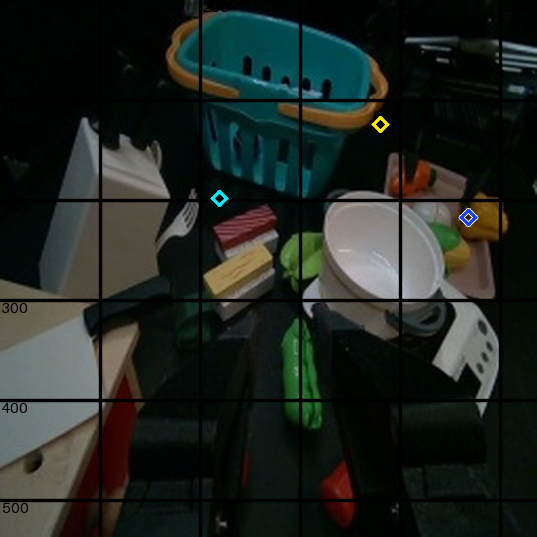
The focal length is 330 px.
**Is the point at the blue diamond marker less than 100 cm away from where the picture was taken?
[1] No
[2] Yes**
2

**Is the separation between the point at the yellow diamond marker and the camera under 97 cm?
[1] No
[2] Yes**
2

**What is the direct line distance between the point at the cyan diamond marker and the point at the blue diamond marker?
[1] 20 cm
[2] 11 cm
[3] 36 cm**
3

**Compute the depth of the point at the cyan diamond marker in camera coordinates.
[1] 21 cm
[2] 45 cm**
2

